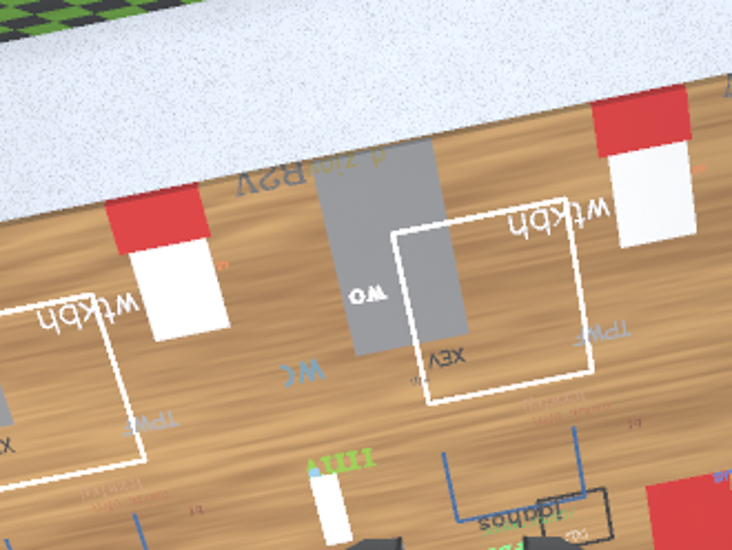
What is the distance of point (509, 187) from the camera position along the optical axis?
24.1 cm

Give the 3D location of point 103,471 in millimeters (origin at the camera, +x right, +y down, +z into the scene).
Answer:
(-94, 71, 269)

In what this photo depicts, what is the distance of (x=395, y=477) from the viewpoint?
0.859 ft

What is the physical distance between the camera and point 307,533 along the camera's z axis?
268 millimetres

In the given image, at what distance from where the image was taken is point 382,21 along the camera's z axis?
1146 mm

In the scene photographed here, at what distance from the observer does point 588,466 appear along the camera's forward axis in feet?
0.840

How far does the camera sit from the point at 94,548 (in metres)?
0.274

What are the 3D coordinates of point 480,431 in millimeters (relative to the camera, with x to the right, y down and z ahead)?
(41, 56, 256)

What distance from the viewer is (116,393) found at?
0.263 metres

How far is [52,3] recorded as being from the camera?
102.8 cm

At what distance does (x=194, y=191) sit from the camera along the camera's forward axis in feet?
0.817
